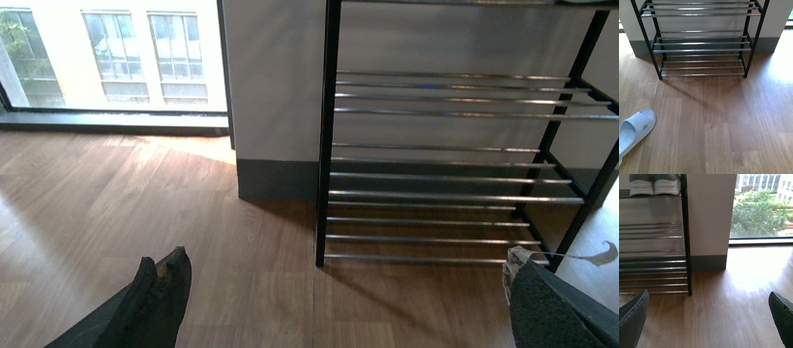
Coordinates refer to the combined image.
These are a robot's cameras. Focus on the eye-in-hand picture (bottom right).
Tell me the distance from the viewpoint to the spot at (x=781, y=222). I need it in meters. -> 1.324 m.
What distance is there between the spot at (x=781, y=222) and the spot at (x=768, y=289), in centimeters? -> roughly 76.9 cm
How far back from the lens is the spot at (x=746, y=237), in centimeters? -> Depth: 135.2 cm.
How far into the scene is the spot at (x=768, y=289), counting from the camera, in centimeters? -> About 83.6 cm from the camera.
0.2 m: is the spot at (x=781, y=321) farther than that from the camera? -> Nope
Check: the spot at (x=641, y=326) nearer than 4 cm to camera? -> Nope
